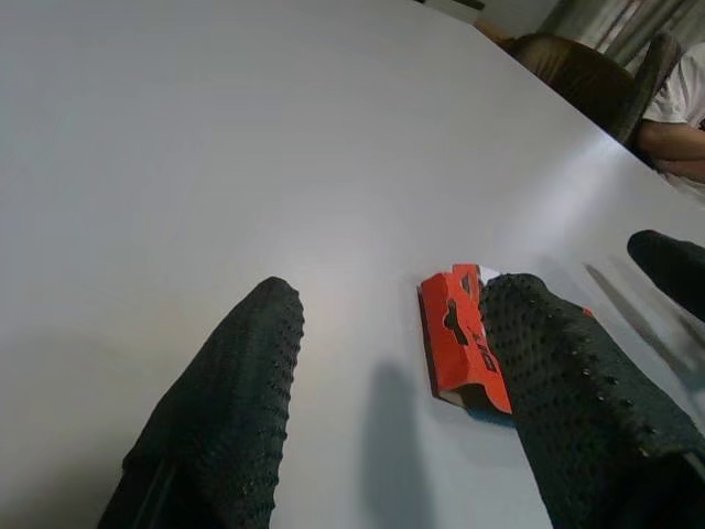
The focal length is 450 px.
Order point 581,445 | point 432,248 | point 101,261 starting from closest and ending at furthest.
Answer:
1. point 581,445
2. point 101,261
3. point 432,248

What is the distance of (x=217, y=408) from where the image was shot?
0.06 meters

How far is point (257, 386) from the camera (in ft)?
0.22

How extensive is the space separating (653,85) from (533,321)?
1136mm

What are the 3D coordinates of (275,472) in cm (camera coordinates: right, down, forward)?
(-1.4, 3.5, 7.5)

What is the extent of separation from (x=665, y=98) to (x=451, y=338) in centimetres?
110.9

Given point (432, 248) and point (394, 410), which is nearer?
point (394, 410)

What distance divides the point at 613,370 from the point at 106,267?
5.22 inches

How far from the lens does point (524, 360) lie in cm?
8.3

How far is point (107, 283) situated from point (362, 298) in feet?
0.30

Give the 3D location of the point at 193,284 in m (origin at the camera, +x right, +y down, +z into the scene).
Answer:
(-0.052, 0.006, 0.143)

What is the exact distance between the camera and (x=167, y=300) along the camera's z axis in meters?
0.14

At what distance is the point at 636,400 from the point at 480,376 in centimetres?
8.8

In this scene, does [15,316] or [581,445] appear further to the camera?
[15,316]

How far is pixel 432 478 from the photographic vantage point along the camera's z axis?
0.14 m

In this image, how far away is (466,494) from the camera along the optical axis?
138 mm

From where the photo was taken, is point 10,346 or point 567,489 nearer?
point 567,489

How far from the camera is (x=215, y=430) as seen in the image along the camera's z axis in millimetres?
60

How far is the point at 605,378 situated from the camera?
64 mm

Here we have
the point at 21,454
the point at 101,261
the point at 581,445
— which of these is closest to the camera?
the point at 581,445

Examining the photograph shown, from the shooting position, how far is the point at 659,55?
94.1 cm

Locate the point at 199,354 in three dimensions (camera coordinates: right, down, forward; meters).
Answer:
(-0.026, 0.015, 0.073)
